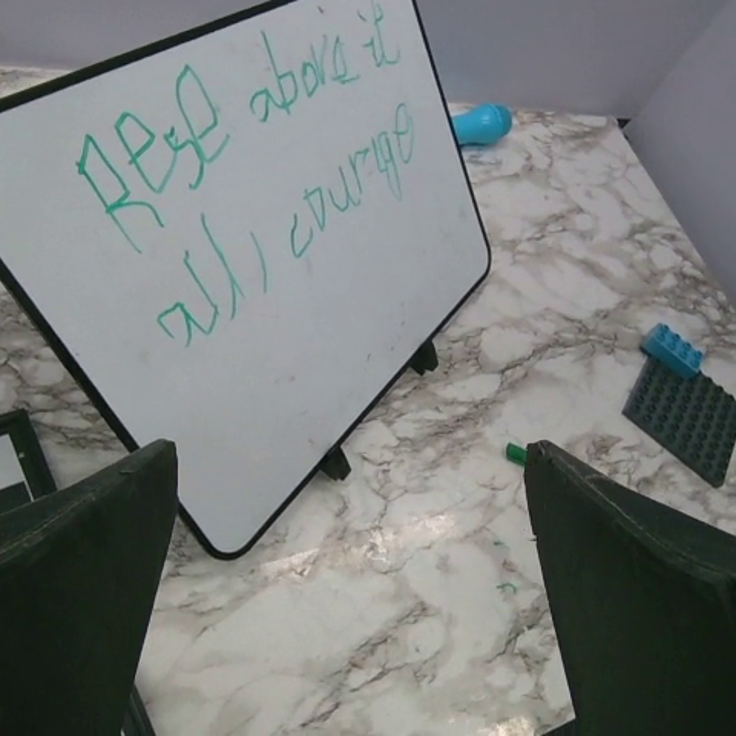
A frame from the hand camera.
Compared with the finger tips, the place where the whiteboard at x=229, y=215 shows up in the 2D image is higher.
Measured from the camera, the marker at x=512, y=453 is 0.564 m away.
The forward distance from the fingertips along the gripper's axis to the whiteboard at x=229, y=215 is 0.250 m.
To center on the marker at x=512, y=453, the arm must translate right.
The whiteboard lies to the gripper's left.
